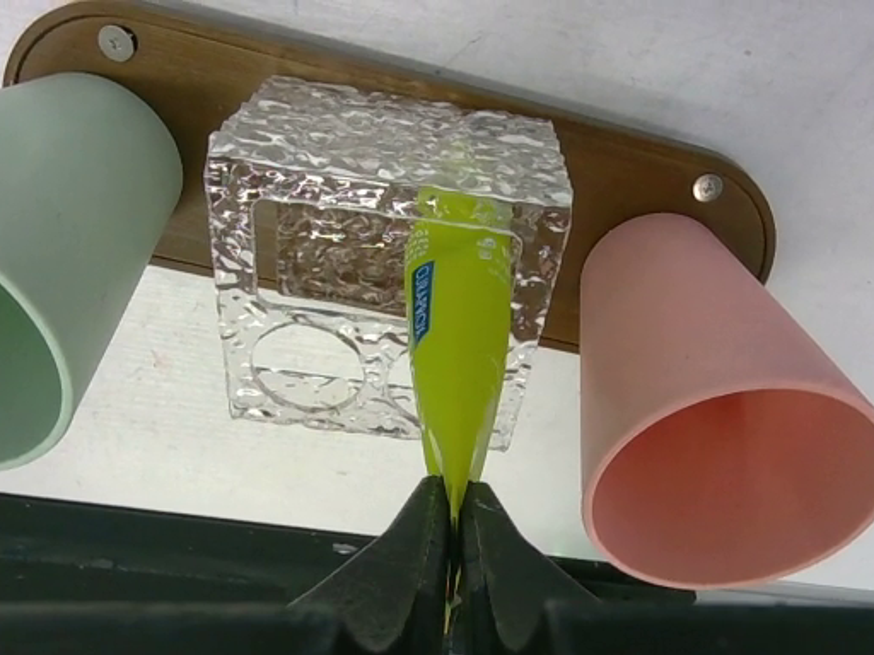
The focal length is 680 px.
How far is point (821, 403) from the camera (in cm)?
20.7
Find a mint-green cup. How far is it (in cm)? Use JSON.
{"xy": [53, 171], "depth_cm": 17.9}
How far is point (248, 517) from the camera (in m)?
0.44
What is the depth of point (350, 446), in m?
0.40
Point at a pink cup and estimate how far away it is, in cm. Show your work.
Position in the image: (739, 461)
Edge pixels: (581, 312), (816, 561)
Span in pixels = sqrt((816 - 581)^2 + (561 - 312)^2) = 342 px
Actual span ≈ 11.5 cm
Depth = focal length * actual span / span in pixels = 680 * 11.5 / 342 = 22.9 cm
